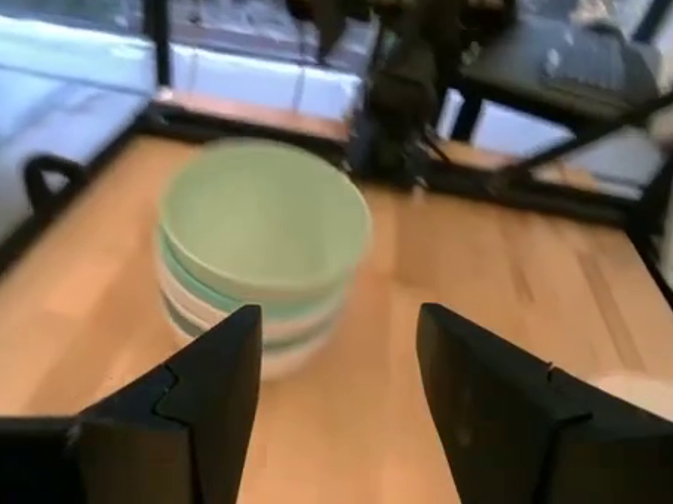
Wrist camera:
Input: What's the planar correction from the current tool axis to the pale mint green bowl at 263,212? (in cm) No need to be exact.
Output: 4 to the left, 6 down
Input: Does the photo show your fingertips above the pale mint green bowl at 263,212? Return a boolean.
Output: false
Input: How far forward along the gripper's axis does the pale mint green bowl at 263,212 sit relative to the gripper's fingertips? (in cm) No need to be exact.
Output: 30
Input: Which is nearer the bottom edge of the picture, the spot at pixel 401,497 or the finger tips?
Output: the spot at pixel 401,497
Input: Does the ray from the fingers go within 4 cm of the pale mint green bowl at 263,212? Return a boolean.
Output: false
